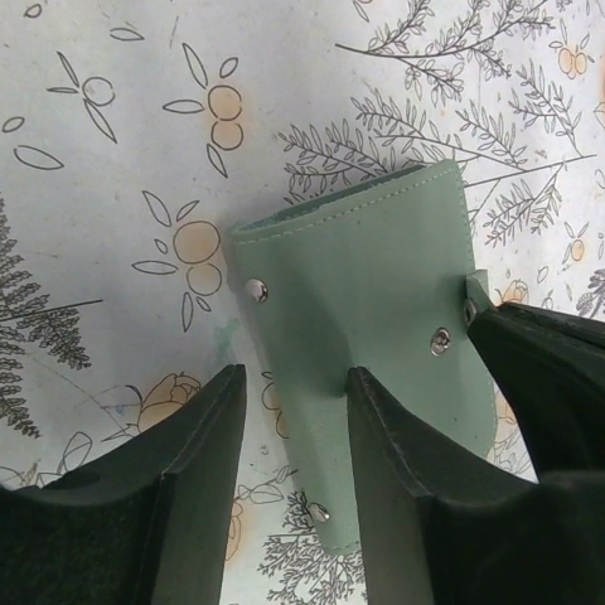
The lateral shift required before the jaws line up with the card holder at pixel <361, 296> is 2 cm to the right.
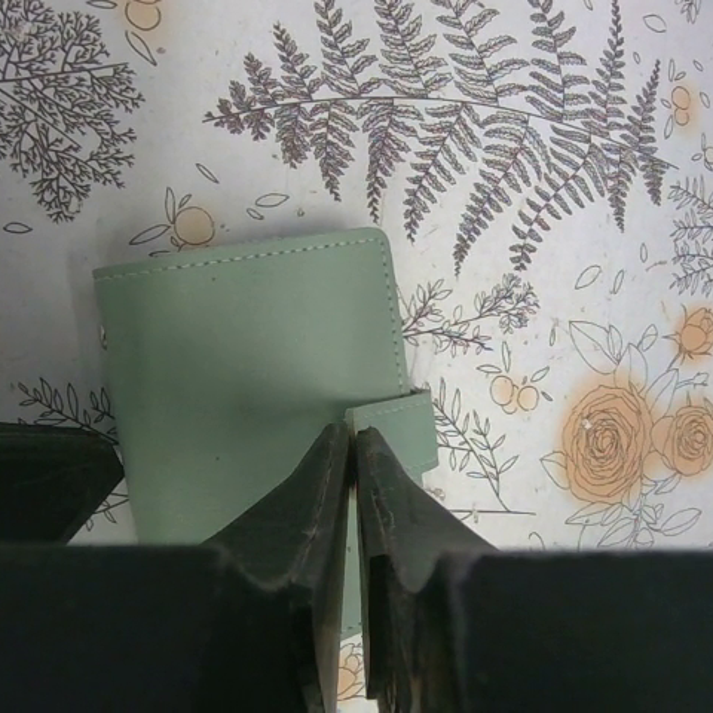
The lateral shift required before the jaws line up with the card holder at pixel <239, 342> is 3 cm to the left.
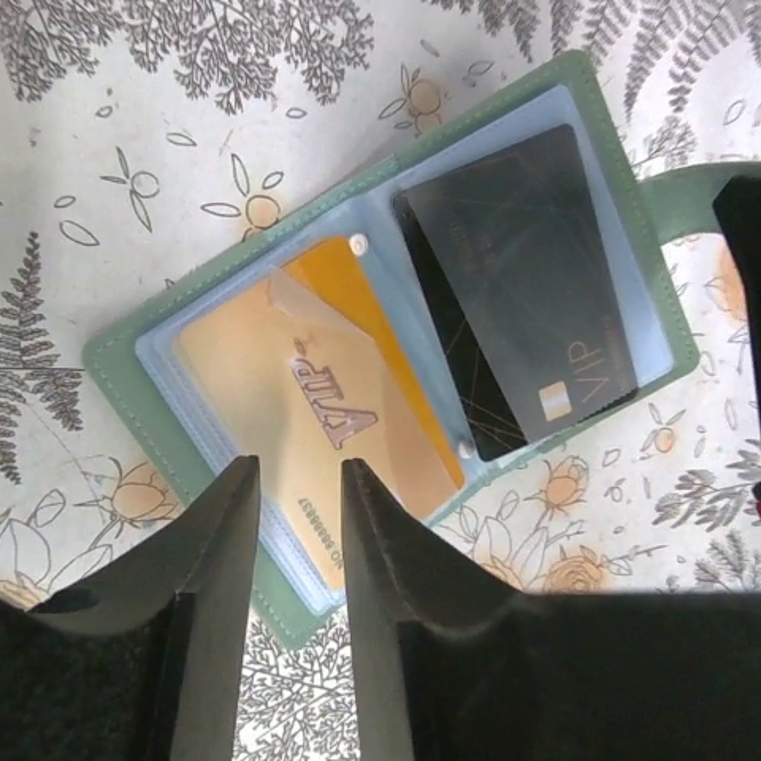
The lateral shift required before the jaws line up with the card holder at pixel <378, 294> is 2 cm to the right.
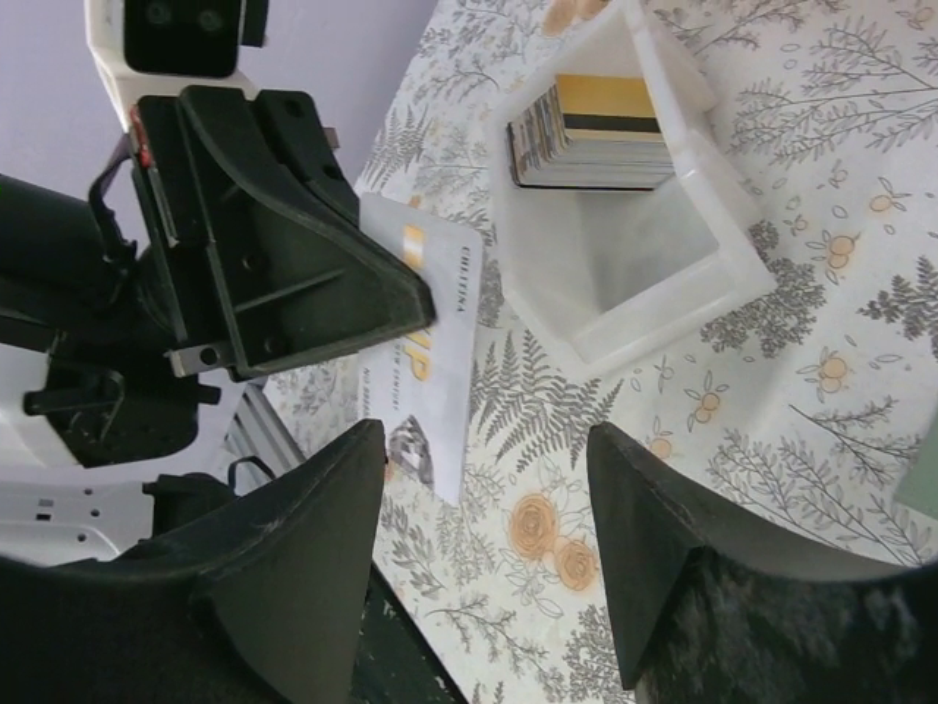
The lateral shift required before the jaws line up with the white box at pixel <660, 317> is 9 cm to the right.
